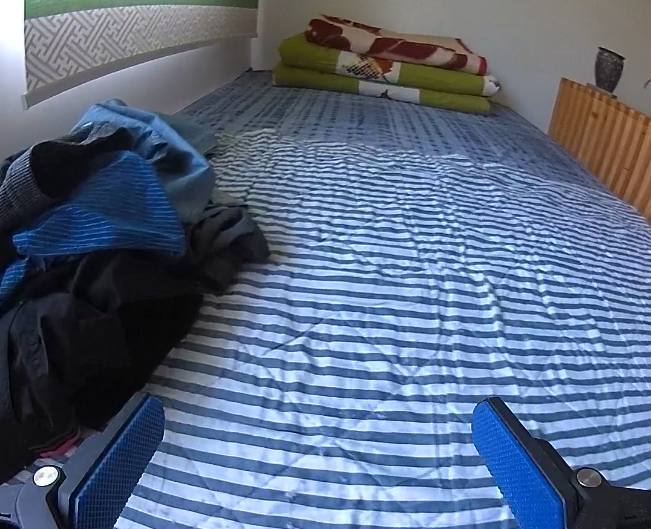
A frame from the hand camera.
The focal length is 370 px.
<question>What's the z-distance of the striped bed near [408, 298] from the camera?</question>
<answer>16.3 inches</answer>
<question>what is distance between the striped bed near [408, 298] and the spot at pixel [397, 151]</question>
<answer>19.9 inches</answer>
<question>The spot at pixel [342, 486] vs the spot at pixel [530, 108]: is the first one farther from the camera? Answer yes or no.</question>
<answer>No</answer>
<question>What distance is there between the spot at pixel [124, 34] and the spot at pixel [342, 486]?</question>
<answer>36.2 inches</answer>
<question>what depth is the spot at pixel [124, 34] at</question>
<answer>24.9 inches</answer>
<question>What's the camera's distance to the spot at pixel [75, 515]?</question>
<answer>2.0 inches</answer>
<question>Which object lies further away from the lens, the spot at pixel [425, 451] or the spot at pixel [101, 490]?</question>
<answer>The spot at pixel [425, 451]</answer>
